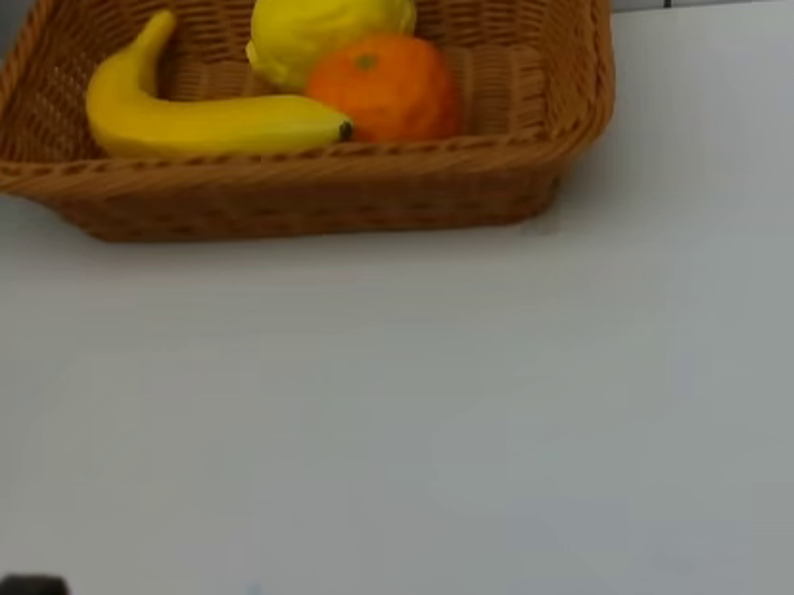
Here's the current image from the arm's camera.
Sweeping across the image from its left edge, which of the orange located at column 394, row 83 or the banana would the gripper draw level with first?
the banana
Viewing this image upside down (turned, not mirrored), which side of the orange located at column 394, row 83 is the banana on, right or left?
right
